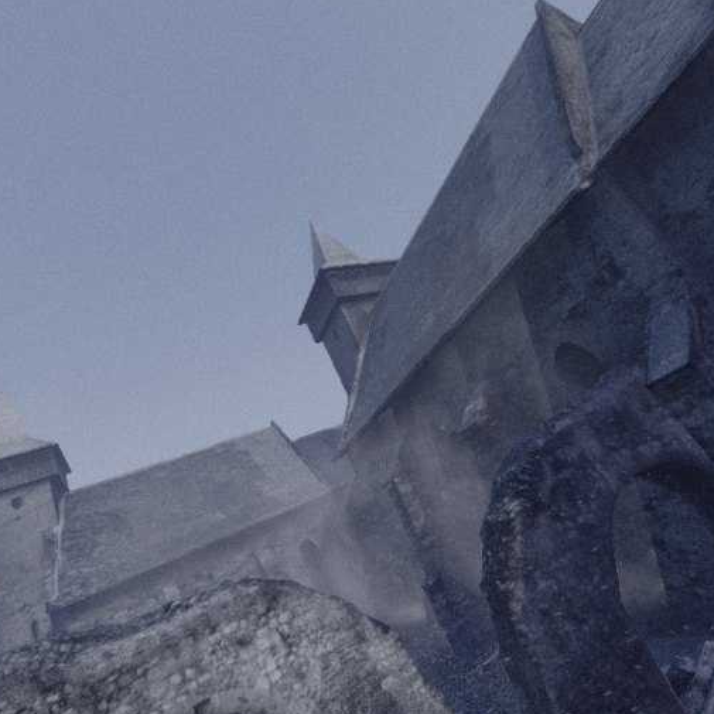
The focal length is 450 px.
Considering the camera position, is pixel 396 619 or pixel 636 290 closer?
pixel 636 290

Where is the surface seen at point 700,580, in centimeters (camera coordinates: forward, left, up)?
(730, -570, -371)

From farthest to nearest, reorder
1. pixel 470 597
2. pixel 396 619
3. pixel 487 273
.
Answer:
pixel 396 619 → pixel 470 597 → pixel 487 273

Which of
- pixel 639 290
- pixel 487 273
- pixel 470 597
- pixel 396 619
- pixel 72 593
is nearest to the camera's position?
pixel 639 290

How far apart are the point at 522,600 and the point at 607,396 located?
11.0 feet

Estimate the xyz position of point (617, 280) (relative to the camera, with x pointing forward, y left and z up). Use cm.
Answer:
(748, -433, 126)

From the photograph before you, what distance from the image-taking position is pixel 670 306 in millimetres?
6630

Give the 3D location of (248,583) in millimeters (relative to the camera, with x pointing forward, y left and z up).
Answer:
(5435, 1313, -2749)

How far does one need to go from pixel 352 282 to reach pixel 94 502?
59.6ft

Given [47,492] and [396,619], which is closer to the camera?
[396,619]

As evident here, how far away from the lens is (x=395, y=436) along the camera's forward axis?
47.8ft

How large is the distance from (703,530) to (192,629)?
7.70 metres

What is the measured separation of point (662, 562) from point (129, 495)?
25.0m

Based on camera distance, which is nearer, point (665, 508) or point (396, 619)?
point (665, 508)

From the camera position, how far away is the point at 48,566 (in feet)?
67.1

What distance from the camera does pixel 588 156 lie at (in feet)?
25.2

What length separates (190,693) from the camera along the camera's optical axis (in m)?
4.66

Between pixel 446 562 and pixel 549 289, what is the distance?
783 centimetres

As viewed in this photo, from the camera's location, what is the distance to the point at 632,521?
8.11 metres

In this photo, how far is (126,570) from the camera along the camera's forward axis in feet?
66.6

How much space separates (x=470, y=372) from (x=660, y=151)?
5.69 metres

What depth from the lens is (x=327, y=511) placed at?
975 inches

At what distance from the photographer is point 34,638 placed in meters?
20.1
